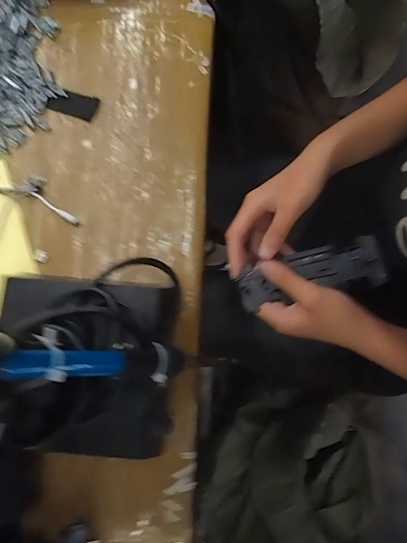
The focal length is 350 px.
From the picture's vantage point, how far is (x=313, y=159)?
33.8cm

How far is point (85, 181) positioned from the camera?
0.35 meters

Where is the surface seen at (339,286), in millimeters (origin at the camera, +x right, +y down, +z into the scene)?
(123, 14, 317)

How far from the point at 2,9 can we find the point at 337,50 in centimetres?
47.9

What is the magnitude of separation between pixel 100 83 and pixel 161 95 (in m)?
0.06

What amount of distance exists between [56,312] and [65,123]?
21.8cm

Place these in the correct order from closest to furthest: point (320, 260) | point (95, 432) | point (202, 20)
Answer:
1. point (95, 432)
2. point (320, 260)
3. point (202, 20)

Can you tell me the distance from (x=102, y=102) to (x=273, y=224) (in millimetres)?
211

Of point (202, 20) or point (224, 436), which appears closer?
point (202, 20)

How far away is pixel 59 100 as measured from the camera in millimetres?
353

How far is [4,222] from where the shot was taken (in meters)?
0.33

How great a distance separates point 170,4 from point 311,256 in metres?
0.30

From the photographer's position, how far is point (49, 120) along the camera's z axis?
0.35 meters

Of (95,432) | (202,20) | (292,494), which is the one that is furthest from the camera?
(292,494)

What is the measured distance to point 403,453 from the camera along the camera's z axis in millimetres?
858

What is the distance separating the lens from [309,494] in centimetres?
82.6

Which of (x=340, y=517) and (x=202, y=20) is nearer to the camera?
(x=202, y=20)

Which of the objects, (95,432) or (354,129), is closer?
(95,432)

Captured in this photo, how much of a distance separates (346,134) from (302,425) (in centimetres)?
59.7

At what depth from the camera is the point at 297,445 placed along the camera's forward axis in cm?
70.2

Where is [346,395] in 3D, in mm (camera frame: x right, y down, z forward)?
(312, 272, 765)

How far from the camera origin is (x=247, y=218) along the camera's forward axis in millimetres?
335

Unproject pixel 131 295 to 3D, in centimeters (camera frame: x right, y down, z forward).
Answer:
(-5.3, 1.8, 25.7)
